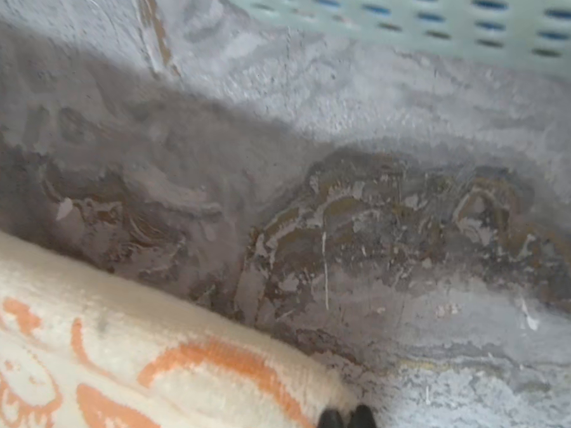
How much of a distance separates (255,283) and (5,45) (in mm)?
179

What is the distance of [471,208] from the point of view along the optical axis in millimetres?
135

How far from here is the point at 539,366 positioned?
12.8cm

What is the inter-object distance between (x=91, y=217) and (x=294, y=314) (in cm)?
10.9

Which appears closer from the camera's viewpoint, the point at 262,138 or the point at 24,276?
the point at 24,276

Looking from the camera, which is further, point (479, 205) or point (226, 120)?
point (226, 120)

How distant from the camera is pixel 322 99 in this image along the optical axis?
158 millimetres

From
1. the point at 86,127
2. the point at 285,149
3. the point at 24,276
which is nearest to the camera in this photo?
the point at 24,276

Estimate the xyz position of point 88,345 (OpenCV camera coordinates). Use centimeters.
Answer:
(-5.4, 3.5, 13.3)

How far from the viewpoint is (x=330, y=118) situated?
157mm

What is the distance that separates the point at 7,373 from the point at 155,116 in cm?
12.7

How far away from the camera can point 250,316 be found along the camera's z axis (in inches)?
6.96

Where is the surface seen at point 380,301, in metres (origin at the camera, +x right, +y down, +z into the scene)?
(0.035, 0.029, 0.151)

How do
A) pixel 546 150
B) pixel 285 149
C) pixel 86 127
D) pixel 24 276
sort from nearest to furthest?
pixel 546 150 < pixel 24 276 < pixel 285 149 < pixel 86 127

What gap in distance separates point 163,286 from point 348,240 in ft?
0.287

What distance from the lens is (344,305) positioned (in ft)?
0.518

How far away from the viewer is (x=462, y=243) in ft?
0.450

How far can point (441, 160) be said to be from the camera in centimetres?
13.9

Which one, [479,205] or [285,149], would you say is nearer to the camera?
[479,205]

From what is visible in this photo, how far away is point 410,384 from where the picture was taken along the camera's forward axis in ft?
0.485

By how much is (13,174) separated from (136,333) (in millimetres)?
156

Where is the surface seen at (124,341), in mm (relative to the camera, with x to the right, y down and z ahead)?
(-43, 32, 126)

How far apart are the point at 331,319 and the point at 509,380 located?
64 mm
